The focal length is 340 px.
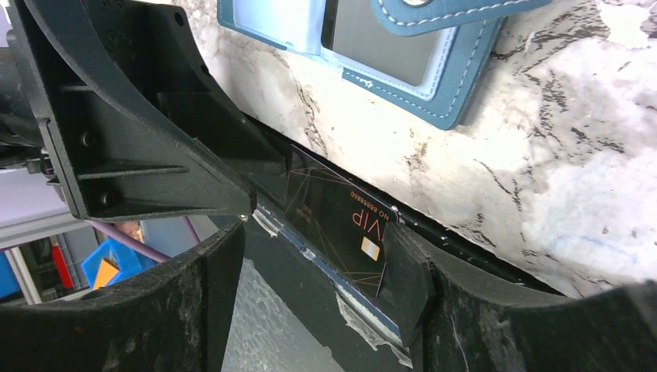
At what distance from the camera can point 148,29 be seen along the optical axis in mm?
190

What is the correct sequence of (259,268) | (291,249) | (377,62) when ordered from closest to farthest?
(377,62) → (291,249) → (259,268)

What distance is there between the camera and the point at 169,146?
154 mm

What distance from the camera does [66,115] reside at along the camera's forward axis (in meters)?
0.14

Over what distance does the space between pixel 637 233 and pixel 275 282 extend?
8.57 inches

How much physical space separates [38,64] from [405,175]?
152 millimetres

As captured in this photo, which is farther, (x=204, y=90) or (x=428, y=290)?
(x=204, y=90)

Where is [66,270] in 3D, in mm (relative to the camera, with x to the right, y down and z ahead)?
(-1605, 495, 2012)

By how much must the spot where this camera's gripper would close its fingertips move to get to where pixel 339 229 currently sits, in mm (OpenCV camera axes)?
(12, 4, 32)

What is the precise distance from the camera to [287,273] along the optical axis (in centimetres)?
23.6

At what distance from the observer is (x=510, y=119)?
0.10m

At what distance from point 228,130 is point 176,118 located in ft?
0.11

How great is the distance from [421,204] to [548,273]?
0.161 feet

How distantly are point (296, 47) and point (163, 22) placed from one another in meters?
0.09

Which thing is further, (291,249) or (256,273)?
(256,273)

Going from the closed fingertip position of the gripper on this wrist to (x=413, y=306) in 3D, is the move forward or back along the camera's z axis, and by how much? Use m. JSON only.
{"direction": "back", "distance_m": 0.044}

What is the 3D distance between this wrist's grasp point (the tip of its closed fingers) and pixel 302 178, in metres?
0.05

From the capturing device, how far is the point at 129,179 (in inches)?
6.53

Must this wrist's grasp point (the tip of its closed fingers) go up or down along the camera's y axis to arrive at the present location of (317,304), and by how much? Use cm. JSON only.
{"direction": "down", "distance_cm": 5.6}

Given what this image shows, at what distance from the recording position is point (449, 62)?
0.340 ft

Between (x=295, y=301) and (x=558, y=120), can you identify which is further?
(x=295, y=301)

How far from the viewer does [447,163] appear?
0.12 metres

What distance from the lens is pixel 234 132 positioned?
20.3 cm

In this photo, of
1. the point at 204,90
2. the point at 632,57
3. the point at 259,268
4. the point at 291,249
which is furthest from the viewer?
the point at 259,268

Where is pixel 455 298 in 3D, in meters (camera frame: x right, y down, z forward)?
(0.027, 0.024, 0.072)

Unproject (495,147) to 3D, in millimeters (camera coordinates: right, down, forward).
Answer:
(52, -13, 106)

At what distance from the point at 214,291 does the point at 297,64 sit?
4.69 inches
